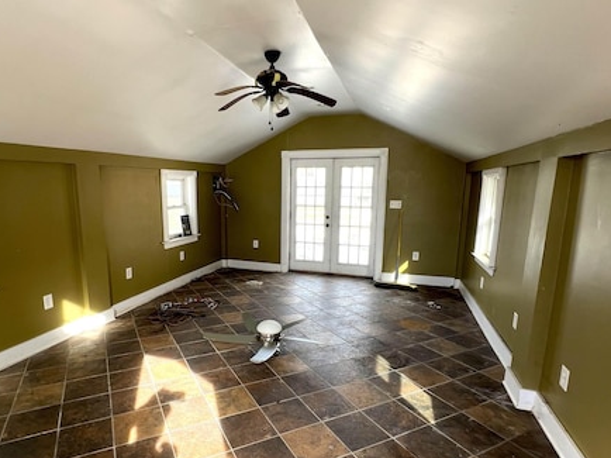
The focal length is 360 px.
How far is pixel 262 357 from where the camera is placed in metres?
3.06

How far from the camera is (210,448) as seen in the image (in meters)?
2.02

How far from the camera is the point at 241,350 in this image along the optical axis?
326 centimetres

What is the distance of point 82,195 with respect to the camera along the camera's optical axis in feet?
11.6

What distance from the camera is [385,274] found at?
5.90m

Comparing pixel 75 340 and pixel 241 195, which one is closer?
pixel 75 340

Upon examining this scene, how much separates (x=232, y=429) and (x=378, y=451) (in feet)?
2.95

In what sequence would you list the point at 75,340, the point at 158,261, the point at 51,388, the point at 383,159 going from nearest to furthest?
the point at 51,388
the point at 75,340
the point at 158,261
the point at 383,159

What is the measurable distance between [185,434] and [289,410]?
28.3 inches

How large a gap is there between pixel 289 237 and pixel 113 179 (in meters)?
3.05

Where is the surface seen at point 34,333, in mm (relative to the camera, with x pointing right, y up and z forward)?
(-2566, -985, 3034)

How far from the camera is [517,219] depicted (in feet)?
11.3

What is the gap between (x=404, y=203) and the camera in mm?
5727

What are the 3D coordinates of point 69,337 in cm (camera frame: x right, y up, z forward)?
(-244, -112, 336)

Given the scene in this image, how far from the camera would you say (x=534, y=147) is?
2933 mm

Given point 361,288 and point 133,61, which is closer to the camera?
point 133,61

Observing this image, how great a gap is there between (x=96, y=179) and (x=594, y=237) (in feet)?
13.8

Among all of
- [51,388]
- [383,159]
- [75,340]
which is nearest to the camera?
[51,388]

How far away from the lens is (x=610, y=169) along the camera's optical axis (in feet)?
7.09

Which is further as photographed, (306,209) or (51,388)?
(306,209)

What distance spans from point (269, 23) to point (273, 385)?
2.62 metres

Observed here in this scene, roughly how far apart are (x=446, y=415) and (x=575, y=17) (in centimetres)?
229

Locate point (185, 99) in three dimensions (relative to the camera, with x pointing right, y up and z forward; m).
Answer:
(-1.23, 1.28, 3.52)
